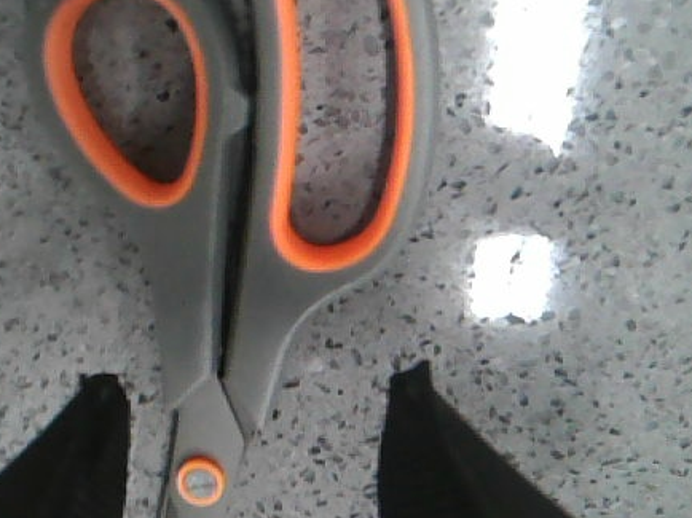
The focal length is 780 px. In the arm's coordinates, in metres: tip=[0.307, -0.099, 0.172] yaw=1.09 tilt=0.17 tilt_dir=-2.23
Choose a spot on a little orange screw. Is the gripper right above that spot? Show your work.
Little orange screw: pixel (201, 483)
Spot straight below the gripper: (289, 308)
Offset right in the picture: about -0.016 m
Offset up in the picture: about -0.042 m
Picture right, in the arm's axes = (cos(yaw), sin(yaw)) = (cos(1.09), sin(1.09)) = (0.462, 0.887)
Picture up, in the arm's axes = (-sin(yaw), cos(yaw)) = (-0.887, 0.462)
Move = offset right * picture right + offset up * picture up = -0.016 * (0.462, 0.887) + (-0.042) * (-0.887, 0.462) = (0.030, -0.034) m
New position = tip + move = (0.307, -0.099) + (0.030, -0.034) = (0.337, -0.133) m
Distance to move = sqrt(0.030^2 + (-0.034)^2) = 0.045 m
Lined up (within 0.02 m)? 0.045 >= 0.02, so no
